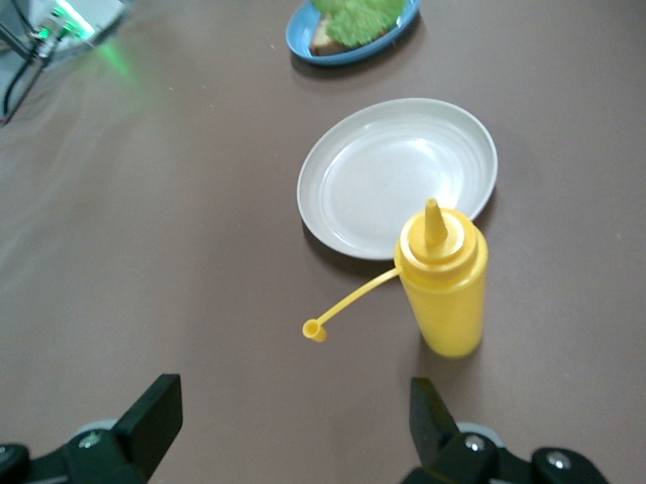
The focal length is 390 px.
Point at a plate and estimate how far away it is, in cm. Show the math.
Position in the image: (400, 153)
Edges: (303, 220), (486, 130)
Apparent span = √((486 - 303)² + (220 - 130)²) = 204 px
Real span ≈ 19.7 cm
Distance = focal length × real span / apparent span = 390 × 19.7 / 204 = 37.7 cm
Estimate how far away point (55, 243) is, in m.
0.555
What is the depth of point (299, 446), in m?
0.310
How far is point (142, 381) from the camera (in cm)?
39.0
